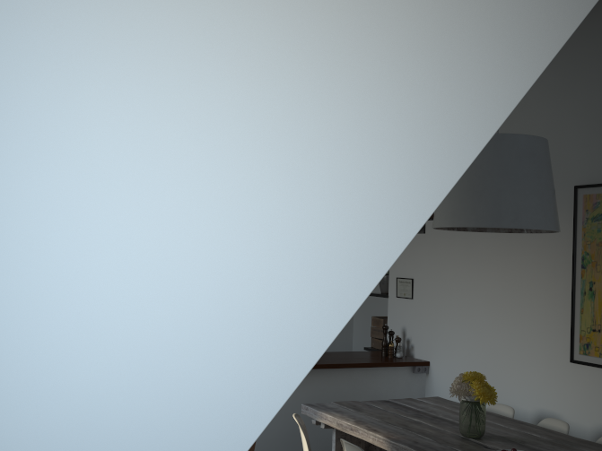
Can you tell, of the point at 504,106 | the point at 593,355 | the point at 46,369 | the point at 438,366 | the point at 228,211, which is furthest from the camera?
the point at 438,366

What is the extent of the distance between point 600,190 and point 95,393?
469 centimetres

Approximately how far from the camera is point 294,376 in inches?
48.1

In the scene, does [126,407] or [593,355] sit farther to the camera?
[593,355]

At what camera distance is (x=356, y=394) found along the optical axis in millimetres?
6478

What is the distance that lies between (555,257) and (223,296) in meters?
4.77

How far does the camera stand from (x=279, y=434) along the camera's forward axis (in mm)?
6155

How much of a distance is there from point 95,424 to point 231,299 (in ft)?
0.86

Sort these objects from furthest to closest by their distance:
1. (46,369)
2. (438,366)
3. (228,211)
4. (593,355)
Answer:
(438,366), (593,355), (228,211), (46,369)

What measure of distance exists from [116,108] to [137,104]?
3 cm

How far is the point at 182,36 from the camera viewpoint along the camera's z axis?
1.15 metres

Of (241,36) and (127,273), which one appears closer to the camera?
(127,273)

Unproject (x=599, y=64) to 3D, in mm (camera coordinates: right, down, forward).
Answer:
(1959, -1060, 5301)

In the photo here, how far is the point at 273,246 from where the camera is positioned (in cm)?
121

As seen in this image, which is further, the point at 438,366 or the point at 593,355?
the point at 438,366

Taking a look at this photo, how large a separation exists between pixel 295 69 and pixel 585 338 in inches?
178

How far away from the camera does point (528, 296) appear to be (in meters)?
5.76

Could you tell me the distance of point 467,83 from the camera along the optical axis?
1.38 meters

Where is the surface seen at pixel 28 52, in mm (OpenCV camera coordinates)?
(-362, -230, 1049)

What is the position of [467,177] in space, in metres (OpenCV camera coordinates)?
(0.90, -0.26, 4.31)

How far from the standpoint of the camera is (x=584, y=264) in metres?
5.29

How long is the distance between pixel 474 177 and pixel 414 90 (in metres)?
3.05

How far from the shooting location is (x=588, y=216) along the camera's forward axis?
5277mm
